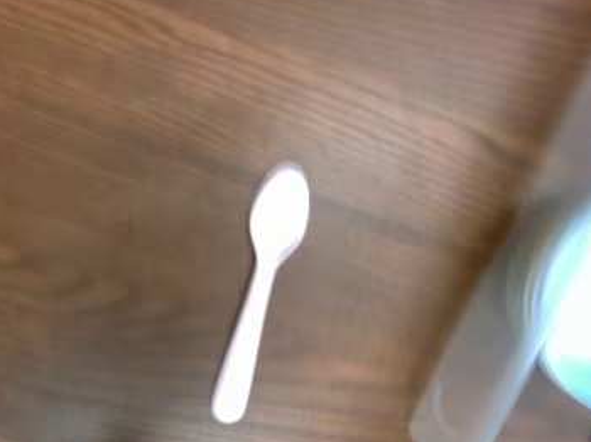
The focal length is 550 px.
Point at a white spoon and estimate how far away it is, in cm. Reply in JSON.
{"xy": [282, 198], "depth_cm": 32.0}
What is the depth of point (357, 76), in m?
0.314
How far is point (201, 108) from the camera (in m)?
0.317
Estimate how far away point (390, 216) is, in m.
0.328
